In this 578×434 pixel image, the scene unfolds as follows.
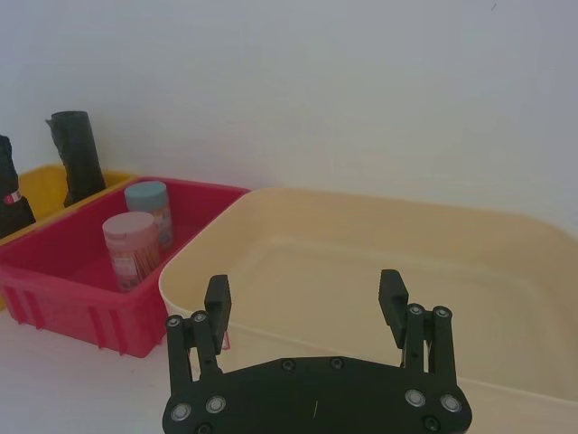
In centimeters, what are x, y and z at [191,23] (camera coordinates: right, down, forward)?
(-11.4, -22.4, 40.7)

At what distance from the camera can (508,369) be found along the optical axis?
297mm

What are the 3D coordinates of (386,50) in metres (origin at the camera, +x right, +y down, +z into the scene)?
(0.096, -0.167, 0.354)

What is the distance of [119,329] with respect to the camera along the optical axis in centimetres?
29.2

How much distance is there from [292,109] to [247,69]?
0.229 ft

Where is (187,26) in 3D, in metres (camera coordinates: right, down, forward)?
(-0.120, -0.221, 0.410)

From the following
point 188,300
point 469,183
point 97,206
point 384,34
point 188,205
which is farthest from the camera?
point 188,205

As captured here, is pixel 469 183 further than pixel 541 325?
Yes

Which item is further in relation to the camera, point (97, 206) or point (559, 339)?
point (97, 206)

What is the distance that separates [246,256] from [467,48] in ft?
1.054

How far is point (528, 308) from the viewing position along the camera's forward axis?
35.6 centimetres

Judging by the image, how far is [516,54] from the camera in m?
0.322

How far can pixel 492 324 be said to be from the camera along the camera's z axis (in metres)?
0.340

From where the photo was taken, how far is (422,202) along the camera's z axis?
15.84 inches

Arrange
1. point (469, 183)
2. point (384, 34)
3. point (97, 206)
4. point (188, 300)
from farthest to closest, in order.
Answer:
point (97, 206) > point (469, 183) > point (384, 34) > point (188, 300)

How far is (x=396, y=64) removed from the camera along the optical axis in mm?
356

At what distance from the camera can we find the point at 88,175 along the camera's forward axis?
0.465 m

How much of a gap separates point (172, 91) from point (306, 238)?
0.257 m

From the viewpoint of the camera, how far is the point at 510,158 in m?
0.362

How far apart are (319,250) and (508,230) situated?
0.216 m

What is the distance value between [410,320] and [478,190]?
0.973 ft

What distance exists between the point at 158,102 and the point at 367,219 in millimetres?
311

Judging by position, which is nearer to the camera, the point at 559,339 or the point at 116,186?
the point at 559,339
